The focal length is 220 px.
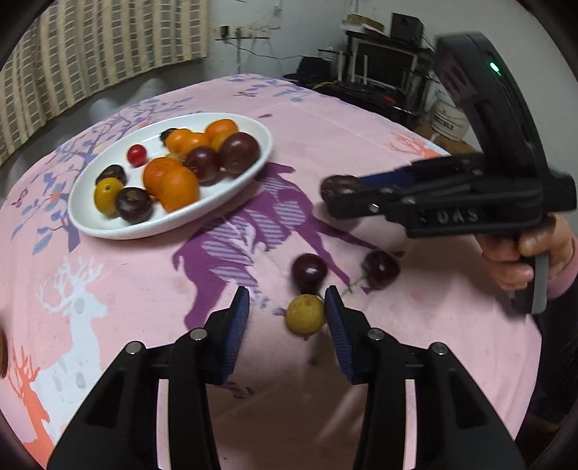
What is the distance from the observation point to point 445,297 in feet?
0.47

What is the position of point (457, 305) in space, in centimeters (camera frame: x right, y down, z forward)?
(14.2, 5.6, 13.7)

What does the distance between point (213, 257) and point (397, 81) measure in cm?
145.4

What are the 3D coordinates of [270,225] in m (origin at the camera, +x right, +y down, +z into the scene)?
(-0.013, -0.011, 0.189)

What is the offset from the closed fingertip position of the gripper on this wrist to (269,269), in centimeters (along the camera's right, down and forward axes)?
(-1.2, -1.2, 3.2)

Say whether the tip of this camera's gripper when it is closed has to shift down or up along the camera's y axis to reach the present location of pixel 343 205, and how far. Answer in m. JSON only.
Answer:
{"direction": "up", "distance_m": 0.057}

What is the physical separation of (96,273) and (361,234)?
241 mm

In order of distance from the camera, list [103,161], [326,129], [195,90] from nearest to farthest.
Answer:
1. [103,161]
2. [326,129]
3. [195,90]

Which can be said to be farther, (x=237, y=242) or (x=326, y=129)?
(x=326, y=129)

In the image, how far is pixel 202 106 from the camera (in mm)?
407

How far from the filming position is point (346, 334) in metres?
0.08

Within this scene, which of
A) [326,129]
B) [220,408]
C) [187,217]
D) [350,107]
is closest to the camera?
[220,408]

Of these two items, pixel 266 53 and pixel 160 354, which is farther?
pixel 266 53

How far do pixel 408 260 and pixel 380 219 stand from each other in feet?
0.17

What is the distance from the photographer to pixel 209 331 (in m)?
0.08

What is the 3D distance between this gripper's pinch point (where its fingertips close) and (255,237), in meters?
0.07

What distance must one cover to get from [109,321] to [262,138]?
0.792 feet

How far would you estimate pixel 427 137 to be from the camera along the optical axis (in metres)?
0.92

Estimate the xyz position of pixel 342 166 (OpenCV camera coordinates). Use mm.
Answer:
(69, -87, 255)

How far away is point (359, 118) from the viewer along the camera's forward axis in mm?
362

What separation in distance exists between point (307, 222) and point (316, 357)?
0.11 m

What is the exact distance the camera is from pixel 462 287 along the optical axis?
0.485 ft

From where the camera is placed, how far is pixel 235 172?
201mm

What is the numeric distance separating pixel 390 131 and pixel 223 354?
0.42m

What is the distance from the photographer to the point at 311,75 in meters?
0.99

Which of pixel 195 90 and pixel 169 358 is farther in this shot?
pixel 195 90

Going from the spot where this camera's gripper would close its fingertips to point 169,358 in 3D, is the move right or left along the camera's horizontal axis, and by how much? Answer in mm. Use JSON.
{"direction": "left", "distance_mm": 42}
